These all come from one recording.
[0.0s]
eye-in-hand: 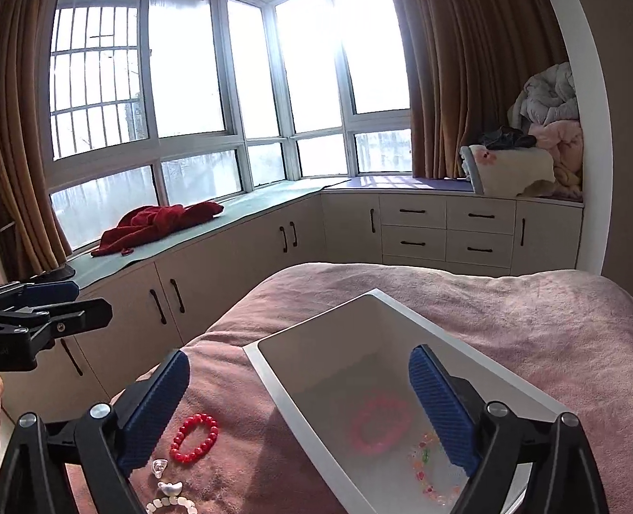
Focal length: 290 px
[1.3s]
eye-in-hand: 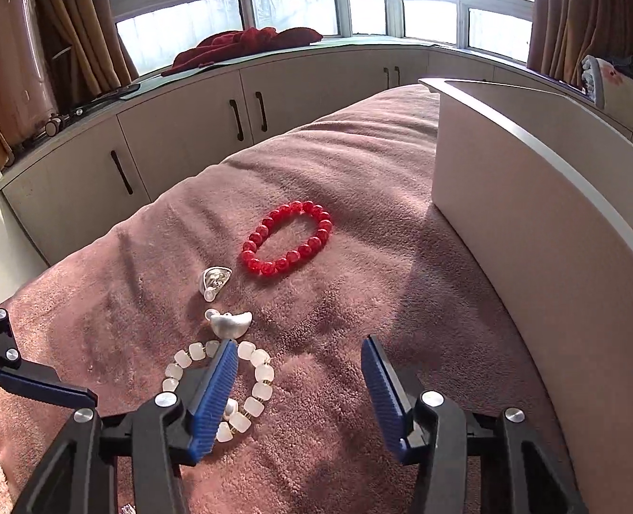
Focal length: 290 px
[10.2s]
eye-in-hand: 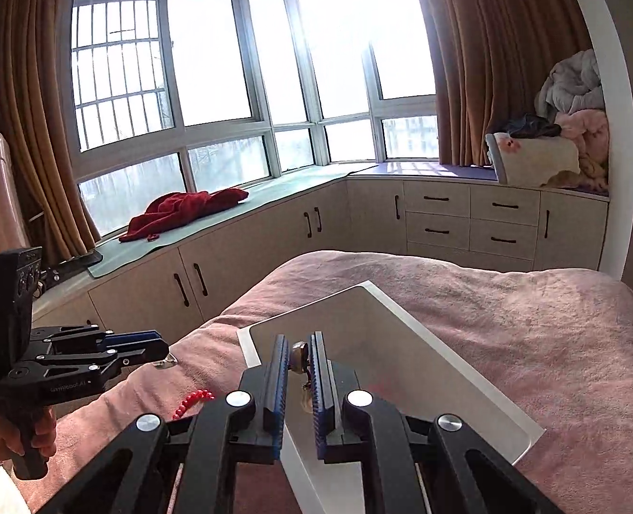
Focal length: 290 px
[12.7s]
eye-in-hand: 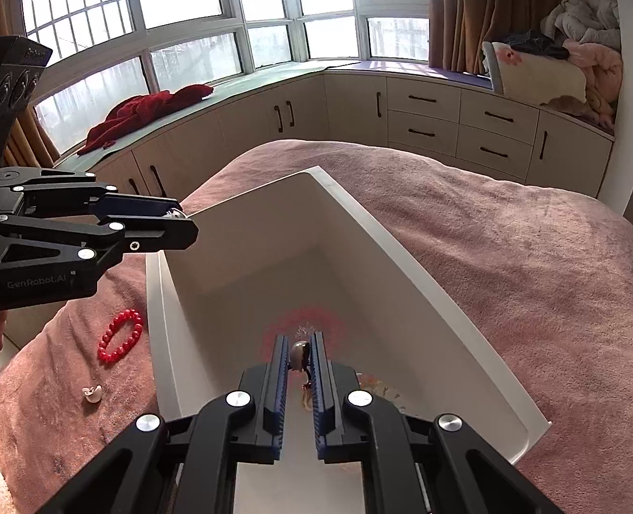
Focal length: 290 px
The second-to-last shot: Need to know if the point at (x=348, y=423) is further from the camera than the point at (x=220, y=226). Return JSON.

{"result": false}

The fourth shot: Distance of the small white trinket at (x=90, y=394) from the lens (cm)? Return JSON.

{"result_cm": 22.5}

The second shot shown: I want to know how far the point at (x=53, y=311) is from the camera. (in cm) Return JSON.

{"result_cm": 18.6}

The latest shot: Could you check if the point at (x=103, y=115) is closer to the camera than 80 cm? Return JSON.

{"result": false}

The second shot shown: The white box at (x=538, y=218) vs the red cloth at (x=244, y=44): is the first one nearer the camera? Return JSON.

{"result": true}

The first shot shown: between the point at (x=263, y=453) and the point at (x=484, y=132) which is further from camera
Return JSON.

{"result": "point at (x=484, y=132)"}

